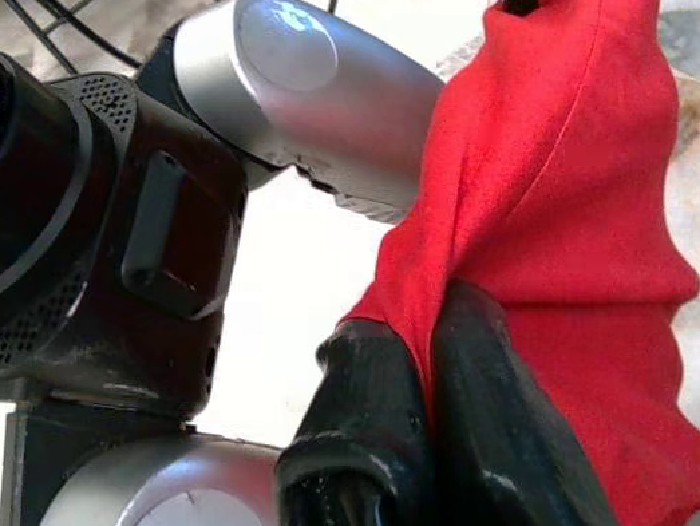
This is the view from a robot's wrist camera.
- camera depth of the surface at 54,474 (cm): 19.7
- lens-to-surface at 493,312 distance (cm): 7.5
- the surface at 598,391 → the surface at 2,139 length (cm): 16.9
